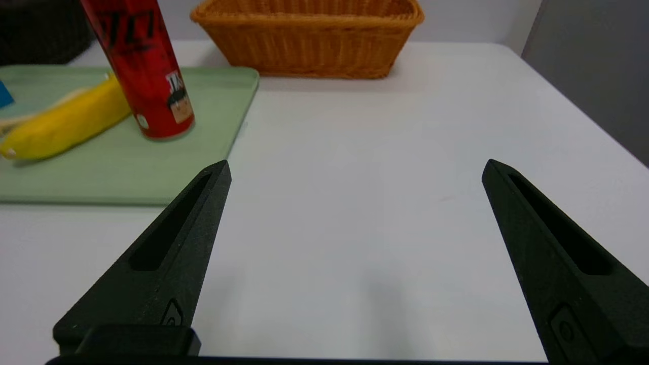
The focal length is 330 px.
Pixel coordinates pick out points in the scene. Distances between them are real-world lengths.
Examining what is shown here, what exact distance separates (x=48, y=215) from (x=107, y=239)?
6.2 centimetres

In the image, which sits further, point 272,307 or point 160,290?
point 272,307

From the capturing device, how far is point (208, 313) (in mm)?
200

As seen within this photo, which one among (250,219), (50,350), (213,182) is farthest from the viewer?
(250,219)

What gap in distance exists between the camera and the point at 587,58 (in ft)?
2.09

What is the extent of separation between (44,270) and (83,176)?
0.329 feet

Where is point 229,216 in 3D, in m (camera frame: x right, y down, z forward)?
(-0.077, 0.025, 0.259)

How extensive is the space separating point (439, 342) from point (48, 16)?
0.63 m

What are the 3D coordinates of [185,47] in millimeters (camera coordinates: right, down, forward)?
(-231, -224, 533)

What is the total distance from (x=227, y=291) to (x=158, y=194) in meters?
0.12

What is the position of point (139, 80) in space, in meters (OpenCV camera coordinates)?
(-0.167, -0.093, 0.290)

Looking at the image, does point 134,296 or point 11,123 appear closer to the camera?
point 134,296

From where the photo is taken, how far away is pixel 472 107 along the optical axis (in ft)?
1.31

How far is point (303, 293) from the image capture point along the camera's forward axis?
211mm

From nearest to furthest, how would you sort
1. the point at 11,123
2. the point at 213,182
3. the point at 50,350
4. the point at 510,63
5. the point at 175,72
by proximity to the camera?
the point at 213,182, the point at 50,350, the point at 175,72, the point at 11,123, the point at 510,63

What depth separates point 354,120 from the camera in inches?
14.61

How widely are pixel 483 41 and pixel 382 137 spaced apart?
38.1 cm

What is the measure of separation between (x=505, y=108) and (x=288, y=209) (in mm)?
300

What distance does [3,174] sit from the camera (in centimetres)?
29.2

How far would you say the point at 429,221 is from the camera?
258 mm

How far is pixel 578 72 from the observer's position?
654 mm

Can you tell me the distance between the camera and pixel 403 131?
0.35m
